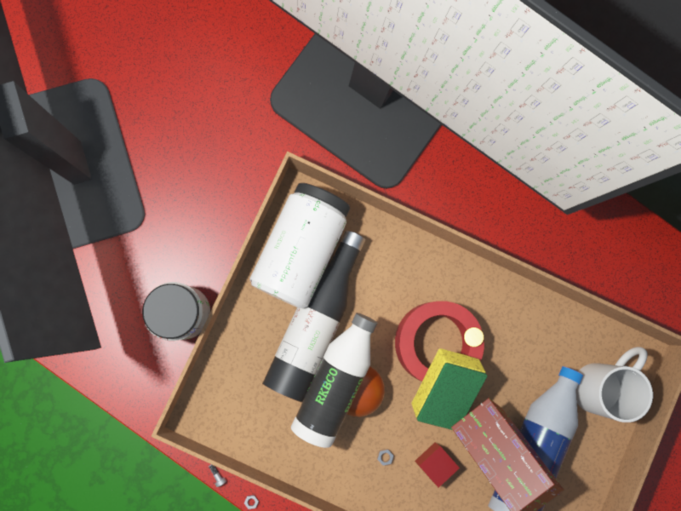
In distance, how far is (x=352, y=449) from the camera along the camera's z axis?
1076mm

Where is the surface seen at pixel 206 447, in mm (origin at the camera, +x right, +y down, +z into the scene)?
(-178, 255, 1055)

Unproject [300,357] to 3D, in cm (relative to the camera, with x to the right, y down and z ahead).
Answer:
(-5.2, 13.1, 102.2)

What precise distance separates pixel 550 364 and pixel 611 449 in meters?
0.145

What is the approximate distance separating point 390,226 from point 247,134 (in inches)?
9.33

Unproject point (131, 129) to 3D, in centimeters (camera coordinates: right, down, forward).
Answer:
(-28.8, -17.4, 109.5)

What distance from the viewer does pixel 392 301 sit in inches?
43.20

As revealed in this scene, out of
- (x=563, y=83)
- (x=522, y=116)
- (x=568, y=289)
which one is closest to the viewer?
(x=563, y=83)

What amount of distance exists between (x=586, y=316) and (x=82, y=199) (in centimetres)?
71.5

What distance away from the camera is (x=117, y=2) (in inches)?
43.64

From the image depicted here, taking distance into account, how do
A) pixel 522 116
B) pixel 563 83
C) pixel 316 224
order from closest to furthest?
pixel 563 83 → pixel 522 116 → pixel 316 224

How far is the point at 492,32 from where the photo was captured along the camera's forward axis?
0.693 metres

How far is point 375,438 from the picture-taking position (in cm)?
108.0

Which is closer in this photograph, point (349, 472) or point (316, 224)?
point (316, 224)

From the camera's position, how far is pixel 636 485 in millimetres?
1034

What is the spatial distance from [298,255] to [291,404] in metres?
0.222

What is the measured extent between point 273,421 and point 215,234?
0.266 m

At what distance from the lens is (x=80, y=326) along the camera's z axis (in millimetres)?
886

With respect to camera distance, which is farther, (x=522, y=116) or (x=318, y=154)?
(x=318, y=154)

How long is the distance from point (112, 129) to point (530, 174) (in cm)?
56.1

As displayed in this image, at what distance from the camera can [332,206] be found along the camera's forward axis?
100.3 centimetres

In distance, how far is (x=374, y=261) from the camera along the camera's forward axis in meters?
1.100

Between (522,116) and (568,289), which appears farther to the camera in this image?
(568,289)
